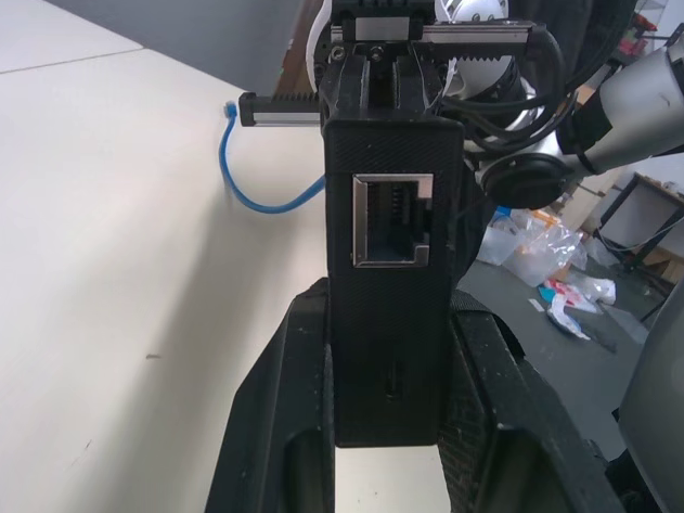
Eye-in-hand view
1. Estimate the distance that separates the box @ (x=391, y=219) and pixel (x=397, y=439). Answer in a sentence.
The box @ (x=391, y=219) and pixel (x=397, y=439) are 1.6 inches apart.
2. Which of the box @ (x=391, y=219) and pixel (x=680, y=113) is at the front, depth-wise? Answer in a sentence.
Depth-wise, of the box @ (x=391, y=219) and pixel (x=680, y=113), the nearer is the box @ (x=391, y=219).
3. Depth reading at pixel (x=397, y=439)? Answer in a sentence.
The depth of pixel (x=397, y=439) is 3.1 inches.
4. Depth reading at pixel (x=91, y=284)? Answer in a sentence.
In camera coordinates, pixel (x=91, y=284) has a depth of 8.3 inches.
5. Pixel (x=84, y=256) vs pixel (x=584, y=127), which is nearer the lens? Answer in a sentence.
Of pixel (x=84, y=256) and pixel (x=584, y=127), the shallower in depth is pixel (x=84, y=256).
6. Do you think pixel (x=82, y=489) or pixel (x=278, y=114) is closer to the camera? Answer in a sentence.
Of pixel (x=82, y=489) and pixel (x=278, y=114), the lower depth value goes to pixel (x=82, y=489).
